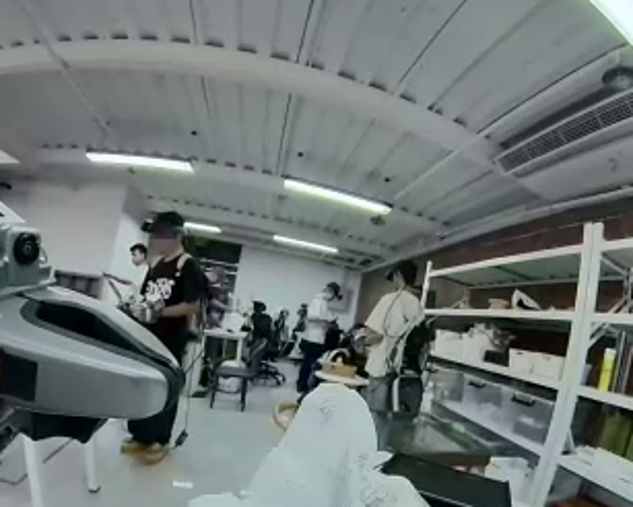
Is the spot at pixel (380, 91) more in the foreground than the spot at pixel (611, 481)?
no

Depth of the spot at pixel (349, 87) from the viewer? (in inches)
93.1

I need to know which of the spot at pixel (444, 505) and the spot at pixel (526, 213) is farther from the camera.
spot at pixel (526, 213)

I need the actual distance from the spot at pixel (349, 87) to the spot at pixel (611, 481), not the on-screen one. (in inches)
118.1

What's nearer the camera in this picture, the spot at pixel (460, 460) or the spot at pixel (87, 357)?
spot at pixel (87, 357)

